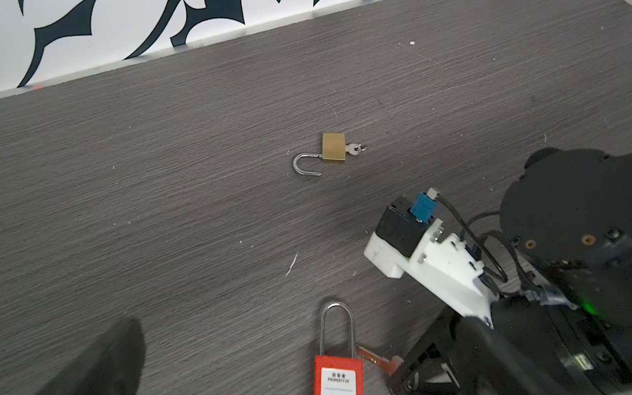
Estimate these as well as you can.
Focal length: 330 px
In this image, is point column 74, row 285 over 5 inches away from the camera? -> yes
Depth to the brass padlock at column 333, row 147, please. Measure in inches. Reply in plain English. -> Maybe 15 inches.
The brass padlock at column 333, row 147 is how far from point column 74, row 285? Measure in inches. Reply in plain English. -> approx 12 inches
